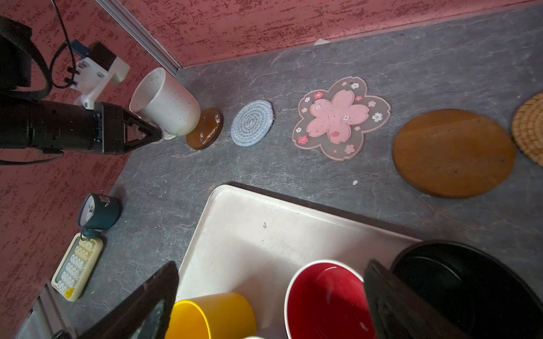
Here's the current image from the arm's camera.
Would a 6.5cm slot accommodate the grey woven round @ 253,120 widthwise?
no
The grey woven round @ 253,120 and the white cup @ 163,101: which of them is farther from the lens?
My answer is the grey woven round.
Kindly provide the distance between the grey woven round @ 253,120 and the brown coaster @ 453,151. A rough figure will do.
Roughly 32cm in a straight line.
